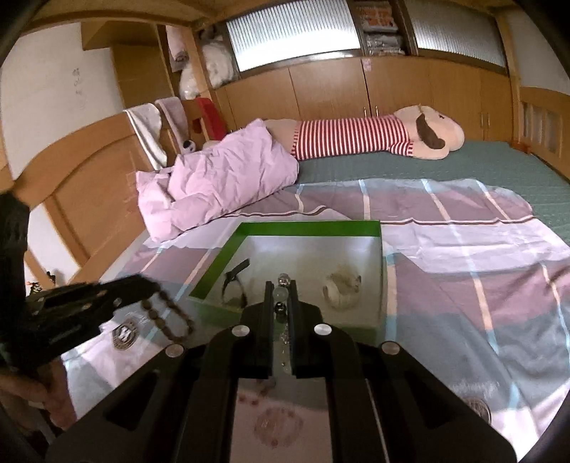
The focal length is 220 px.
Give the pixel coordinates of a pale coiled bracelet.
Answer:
(341, 289)

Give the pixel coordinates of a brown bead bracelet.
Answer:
(167,313)

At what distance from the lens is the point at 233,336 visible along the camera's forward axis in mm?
75

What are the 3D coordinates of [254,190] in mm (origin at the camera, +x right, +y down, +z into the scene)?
(-83, -126, 653)

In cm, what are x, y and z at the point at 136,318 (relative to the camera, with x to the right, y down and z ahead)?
(-31.3, 18.6, 37.3)

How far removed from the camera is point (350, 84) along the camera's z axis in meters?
0.896

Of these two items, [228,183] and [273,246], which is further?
[228,183]

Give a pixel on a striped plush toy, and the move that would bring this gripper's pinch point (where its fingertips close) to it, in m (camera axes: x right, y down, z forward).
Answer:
(356, 137), offset (0.320, -0.444, 0.717)

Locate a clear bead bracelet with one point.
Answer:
(281,296)

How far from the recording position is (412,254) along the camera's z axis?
0.355 meters

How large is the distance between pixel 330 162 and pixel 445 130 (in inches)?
21.47

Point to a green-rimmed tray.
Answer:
[309,226]

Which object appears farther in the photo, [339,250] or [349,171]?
[349,171]

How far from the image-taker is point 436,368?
18.4cm

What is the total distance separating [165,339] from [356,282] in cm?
34.4

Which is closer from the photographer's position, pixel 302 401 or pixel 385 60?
pixel 302 401

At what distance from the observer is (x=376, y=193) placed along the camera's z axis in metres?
0.557

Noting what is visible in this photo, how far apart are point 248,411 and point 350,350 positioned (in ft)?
0.790

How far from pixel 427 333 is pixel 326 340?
260 millimetres

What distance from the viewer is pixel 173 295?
0.418m

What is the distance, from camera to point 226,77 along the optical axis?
1001 millimetres

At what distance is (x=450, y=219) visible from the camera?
39.4 centimetres
